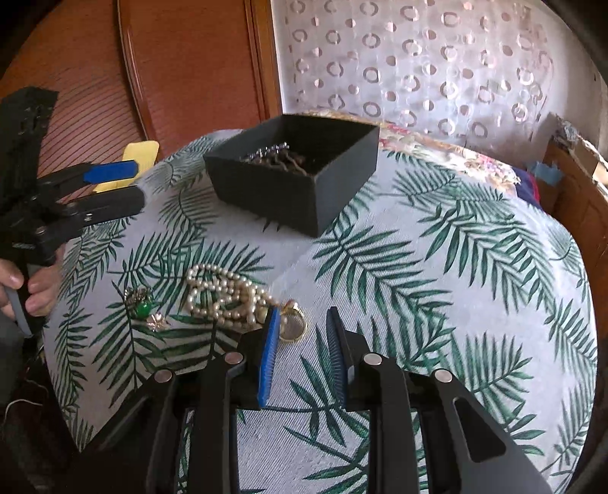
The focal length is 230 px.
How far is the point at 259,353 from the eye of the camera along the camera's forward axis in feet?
0.26

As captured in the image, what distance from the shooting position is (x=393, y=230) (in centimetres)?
18.3

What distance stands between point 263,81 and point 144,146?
0.93 metres

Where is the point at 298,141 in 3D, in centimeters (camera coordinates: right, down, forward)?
(-0.6, -14.1, 26.4)

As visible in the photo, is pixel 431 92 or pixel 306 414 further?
pixel 431 92

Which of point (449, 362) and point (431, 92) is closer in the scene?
point (449, 362)

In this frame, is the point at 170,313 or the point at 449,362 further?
the point at 170,313

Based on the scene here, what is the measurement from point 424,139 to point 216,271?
1.28 meters

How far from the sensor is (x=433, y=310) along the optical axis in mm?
133

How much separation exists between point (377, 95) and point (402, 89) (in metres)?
0.23

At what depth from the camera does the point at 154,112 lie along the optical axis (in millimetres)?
649

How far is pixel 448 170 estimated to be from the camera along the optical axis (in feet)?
0.80

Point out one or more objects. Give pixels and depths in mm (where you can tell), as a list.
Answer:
- green-stoned ring (140, 304)
- pearl necklace (224, 296)
- wooden panel (190, 64)
- yellow plush toy (140, 156): 495 mm
- gold locket (292, 324): 138 mm
- black open box (288, 205): 176 mm

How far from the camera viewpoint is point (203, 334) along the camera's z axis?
13.9cm

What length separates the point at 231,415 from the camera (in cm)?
4.9

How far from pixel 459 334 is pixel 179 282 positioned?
208mm

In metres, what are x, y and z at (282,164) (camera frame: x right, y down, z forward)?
(-0.021, -0.092, 0.223)

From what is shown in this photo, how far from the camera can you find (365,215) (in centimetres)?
19.8
